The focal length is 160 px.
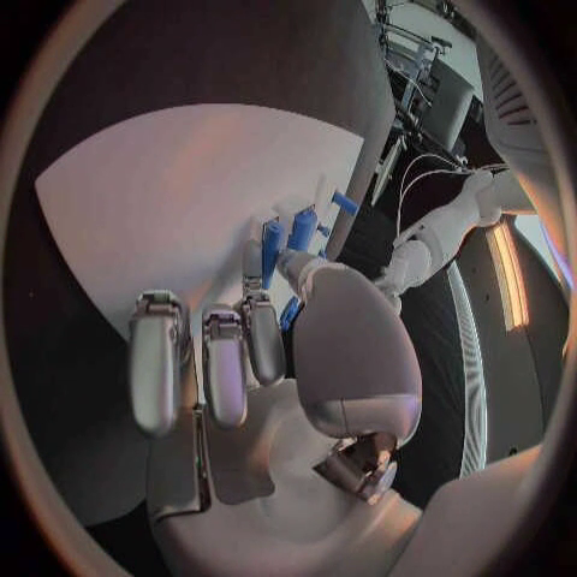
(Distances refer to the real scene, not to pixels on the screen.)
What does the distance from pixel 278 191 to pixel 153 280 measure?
11.0 centimetres

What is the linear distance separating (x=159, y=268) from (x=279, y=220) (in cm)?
9.8

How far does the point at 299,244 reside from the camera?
15.8cm

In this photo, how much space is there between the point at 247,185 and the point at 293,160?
54mm

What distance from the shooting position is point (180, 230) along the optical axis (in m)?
0.08

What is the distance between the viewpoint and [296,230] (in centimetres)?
14.8

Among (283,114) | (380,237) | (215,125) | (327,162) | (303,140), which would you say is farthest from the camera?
(380,237)

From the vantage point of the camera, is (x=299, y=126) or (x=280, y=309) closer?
(x=299, y=126)

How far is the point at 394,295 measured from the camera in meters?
0.33

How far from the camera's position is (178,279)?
0.297 ft

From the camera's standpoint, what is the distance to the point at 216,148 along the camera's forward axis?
0.07m

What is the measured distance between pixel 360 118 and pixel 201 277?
28.6 cm

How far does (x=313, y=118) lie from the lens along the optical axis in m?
0.11

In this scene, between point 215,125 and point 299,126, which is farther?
point 299,126

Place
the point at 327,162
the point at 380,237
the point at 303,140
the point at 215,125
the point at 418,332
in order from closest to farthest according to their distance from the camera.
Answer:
the point at 215,125 < the point at 303,140 < the point at 327,162 < the point at 418,332 < the point at 380,237

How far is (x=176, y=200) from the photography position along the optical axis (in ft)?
0.22

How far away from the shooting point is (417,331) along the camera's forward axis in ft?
3.91

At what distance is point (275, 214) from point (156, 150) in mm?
98

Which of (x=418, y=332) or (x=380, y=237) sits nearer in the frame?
(x=418, y=332)

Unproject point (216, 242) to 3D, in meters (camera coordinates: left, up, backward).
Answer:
(0.047, 0.025, -0.105)

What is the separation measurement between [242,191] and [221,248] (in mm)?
35

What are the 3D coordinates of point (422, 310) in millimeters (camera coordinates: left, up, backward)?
(-1457, -196, -1352)

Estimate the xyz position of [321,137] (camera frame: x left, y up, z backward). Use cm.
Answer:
(-3.8, 12.5, -13.9)
